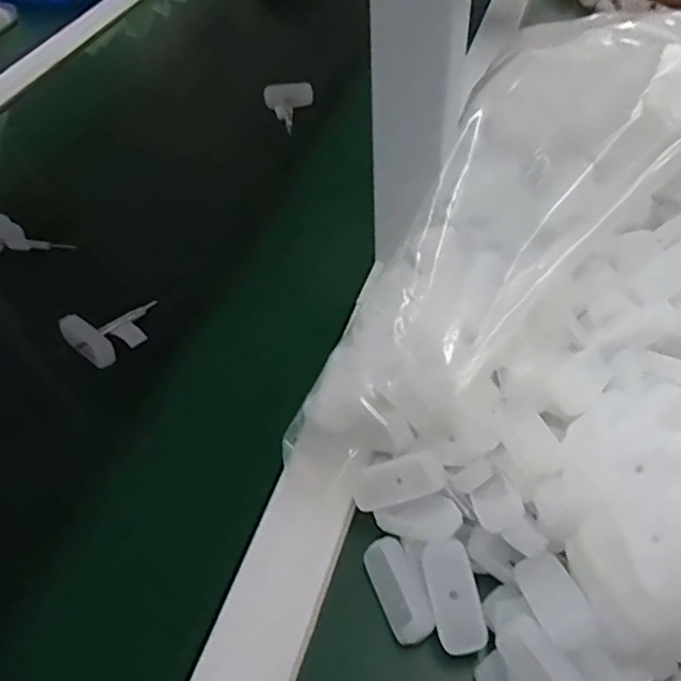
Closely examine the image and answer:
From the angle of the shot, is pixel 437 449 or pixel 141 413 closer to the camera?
pixel 437 449

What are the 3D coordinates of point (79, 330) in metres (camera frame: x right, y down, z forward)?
(-0.153, -0.005, 0.353)

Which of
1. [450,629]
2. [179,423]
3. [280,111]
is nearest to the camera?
[450,629]

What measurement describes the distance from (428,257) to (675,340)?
12.6 centimetres

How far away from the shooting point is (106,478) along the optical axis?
515 mm

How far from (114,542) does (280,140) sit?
0.665m

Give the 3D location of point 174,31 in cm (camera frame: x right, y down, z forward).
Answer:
(-23.2, -43.1, 85.4)

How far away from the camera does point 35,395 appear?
51.1 centimetres

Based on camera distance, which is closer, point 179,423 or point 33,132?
point 179,423

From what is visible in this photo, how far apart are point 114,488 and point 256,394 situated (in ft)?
0.570

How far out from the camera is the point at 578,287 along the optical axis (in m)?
0.315

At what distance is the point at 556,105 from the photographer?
349 mm

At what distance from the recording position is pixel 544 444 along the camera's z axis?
0.253 metres

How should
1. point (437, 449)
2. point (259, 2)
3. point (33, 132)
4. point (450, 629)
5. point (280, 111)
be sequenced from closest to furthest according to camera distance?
point (450, 629) < point (437, 449) < point (280, 111) < point (33, 132) < point (259, 2)

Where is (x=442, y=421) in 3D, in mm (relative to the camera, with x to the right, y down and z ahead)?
(46, 37, 266)

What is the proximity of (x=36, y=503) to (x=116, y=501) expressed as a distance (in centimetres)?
6.7

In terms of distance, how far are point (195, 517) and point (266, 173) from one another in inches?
22.89

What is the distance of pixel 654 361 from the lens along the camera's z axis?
27.9 cm

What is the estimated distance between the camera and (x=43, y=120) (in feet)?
2.576

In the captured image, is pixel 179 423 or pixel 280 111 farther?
pixel 179 423

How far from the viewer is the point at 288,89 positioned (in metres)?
0.530

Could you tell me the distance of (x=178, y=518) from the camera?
0.536 metres

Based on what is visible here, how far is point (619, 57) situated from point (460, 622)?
303 mm
